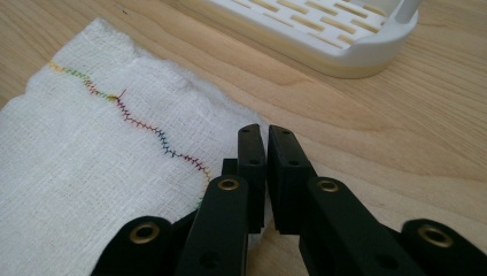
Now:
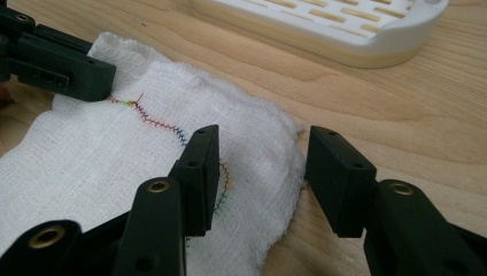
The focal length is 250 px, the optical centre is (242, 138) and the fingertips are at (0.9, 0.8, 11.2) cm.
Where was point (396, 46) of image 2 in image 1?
[368, 59]
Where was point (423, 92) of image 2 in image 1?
[388, 105]
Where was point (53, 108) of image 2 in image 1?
[26, 94]
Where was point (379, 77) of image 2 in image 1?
[350, 87]
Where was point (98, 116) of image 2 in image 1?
[76, 109]
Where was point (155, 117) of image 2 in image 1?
[137, 117]
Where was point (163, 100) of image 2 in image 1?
[147, 99]
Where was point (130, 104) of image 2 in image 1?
[111, 98]
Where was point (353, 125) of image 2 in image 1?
[321, 132]
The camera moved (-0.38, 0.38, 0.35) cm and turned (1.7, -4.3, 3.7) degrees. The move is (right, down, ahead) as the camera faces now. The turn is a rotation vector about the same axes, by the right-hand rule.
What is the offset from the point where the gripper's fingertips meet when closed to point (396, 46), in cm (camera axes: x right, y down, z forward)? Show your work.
In image 1: (368, 59)
Lens distortion: small, but there's too little parallax to triangulate reliably
Depth by eye: about 12.4 cm
Right of the camera = (x - centre x) * depth / focal length = (396 - 242) * 12.4 / 250 = 7.6 cm
Down from the camera = (y - centre y) * depth / focal length = (46 - 138) * 12.4 / 250 = -4.6 cm
Offset = (right, down, depth) - fingertips = (7.6, -4.6, 12.4) - (0.9, 0.8, 11.2) = (6.7, -5.4, 1.2) cm
Between the fingers? no
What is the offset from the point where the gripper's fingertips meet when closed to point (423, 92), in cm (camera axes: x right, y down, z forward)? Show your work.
In image 1: (388, 105)
Lens distortion: small
Without the rotation = (388, 105) rotated by (-1.7, 4.3, -3.7) degrees = (411, 101)
Disparity in x = 411 - 423 = -12 px
Pixels from centre = 411 - 242 = 169 px
Depth = (focal length * move right - pixels from centre * move ahead) / disparity = (250 * (-0.38) - 169 * 0.35) / (-12) = (-95 - 59.15) / (-12) = -154.15 / (-12) = 12.8 cm
Right of the camera = (x - centre x) * depth / focal length = (423 - 242) * 12.8 / 250 = 9.3 cm
Down from the camera = (y - centre y) * depth / focal length = (92 - 138) * 12.8 / 250 = -2.4 cm
Offset = (right, down, depth) - fingertips = (9.3, -2.4, 12.8) - (0.9, 0.8, 11.2) = (8.4, -3.2, 1.6) cm
Between the fingers? no
